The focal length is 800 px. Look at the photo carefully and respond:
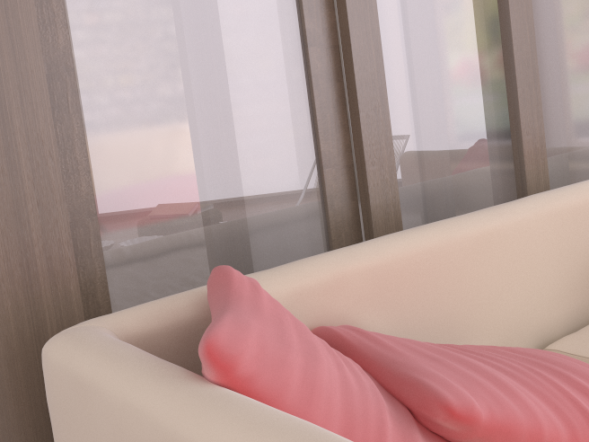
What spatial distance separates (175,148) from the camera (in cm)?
173

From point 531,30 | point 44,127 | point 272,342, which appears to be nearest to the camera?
point 272,342

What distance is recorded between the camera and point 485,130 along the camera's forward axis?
89.1 inches

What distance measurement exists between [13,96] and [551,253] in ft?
4.22

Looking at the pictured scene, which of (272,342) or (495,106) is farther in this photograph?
(495,106)

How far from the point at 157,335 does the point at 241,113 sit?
0.67 m

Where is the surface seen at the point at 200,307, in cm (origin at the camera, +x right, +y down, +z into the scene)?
(-17, 15, 140)

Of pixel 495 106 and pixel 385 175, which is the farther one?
pixel 495 106

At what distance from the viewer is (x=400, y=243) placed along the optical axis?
169 centimetres

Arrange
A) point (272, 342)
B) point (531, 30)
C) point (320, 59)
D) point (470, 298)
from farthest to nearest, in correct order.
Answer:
point (531, 30), point (320, 59), point (470, 298), point (272, 342)

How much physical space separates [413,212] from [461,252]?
355mm

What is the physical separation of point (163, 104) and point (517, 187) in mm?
1104

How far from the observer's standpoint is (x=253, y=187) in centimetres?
186

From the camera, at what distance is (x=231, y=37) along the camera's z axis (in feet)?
5.91

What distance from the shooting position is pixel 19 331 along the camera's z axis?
143 centimetres

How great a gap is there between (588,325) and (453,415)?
3.29ft

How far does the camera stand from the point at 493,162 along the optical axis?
229cm

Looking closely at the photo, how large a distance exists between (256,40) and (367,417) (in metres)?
1.03

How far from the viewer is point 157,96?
5.58 ft

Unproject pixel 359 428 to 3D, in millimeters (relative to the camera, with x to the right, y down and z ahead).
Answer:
(83, 268, 1059)

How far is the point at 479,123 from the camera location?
2.24m

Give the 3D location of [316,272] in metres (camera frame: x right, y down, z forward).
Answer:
(0.04, 0.10, 1.55)

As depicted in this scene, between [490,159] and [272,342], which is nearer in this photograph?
[272,342]
